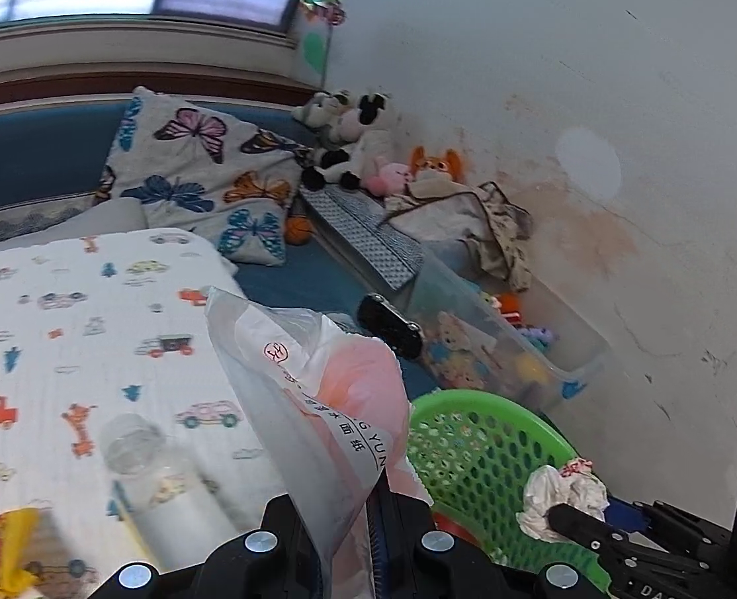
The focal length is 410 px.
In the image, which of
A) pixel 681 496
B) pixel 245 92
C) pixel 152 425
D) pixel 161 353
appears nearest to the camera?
pixel 152 425

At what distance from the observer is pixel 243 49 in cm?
160.6

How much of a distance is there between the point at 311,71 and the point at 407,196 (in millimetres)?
930

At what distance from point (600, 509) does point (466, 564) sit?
8.68 inches

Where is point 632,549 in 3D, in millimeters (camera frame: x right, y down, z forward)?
(144, 124, 152)

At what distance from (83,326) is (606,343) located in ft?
3.26

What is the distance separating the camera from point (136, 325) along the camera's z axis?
1.140ft

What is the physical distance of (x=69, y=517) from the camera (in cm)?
18.2

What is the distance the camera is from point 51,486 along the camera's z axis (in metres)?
0.19

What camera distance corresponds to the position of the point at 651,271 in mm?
759

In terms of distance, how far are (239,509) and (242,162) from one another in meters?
1.06

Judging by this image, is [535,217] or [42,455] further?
[535,217]

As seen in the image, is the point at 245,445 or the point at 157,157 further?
the point at 157,157

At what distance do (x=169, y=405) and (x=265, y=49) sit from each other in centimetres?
193.3

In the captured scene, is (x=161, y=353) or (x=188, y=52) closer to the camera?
(x=161, y=353)

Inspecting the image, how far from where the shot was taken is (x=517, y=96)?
97.1cm

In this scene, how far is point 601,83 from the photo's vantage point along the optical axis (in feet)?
2.58

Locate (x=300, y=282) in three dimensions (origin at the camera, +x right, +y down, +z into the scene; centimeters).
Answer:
(-18.1, -4.6, 107.9)

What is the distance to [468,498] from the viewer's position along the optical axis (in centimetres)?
48.5

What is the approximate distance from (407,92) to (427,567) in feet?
4.65

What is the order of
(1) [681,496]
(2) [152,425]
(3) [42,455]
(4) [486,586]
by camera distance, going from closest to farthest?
1. (4) [486,586]
2. (3) [42,455]
3. (2) [152,425]
4. (1) [681,496]

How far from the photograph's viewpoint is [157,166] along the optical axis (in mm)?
956

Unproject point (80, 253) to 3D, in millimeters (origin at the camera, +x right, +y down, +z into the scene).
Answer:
(-346, -71, 406)
